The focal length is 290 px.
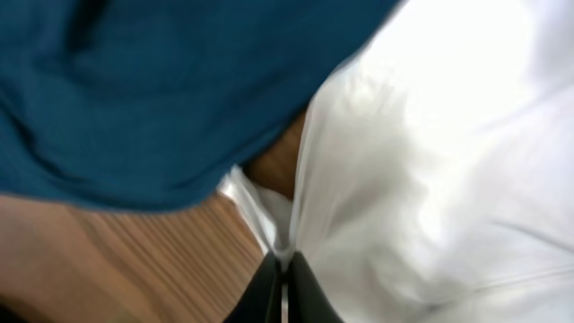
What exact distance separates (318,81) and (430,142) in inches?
3.16

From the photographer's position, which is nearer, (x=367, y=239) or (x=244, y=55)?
(x=244, y=55)

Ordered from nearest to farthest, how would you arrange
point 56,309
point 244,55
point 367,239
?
1. point 244,55
2. point 367,239
3. point 56,309

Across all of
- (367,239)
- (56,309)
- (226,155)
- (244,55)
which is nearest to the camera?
(244,55)

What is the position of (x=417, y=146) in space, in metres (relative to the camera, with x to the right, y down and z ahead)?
(0.081, -0.010, 0.181)

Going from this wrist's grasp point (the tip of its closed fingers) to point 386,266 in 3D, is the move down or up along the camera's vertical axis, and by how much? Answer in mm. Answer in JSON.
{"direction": "down", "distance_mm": 42}

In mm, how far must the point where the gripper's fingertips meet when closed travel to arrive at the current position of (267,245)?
105

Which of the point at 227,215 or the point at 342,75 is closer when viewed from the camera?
the point at 342,75

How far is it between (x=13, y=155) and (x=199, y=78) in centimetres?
13.1

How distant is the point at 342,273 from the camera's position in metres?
0.210

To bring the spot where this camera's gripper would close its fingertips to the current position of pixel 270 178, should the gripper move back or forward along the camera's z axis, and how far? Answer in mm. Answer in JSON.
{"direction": "forward", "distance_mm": 98}

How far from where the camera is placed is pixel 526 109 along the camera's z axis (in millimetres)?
172

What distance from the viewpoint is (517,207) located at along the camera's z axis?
196mm

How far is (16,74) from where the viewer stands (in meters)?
0.163

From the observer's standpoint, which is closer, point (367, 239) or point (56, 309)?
point (367, 239)

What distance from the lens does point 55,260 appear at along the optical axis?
223 mm

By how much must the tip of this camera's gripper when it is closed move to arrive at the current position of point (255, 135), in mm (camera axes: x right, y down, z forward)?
(-18, -50, 76)

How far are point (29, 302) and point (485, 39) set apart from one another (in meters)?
0.379

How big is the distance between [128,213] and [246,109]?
0.109 meters

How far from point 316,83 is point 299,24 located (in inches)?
1.24

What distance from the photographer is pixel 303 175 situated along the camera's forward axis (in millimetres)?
187

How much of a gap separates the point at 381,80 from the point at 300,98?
1.91 inches

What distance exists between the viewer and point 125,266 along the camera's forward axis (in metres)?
0.223

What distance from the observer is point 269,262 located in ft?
0.273

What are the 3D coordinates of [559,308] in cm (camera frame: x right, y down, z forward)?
(21.4, 11.5, 22.8)

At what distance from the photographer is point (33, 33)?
6.00 inches

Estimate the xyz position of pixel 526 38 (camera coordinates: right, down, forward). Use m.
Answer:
(0.130, -0.068, 0.157)
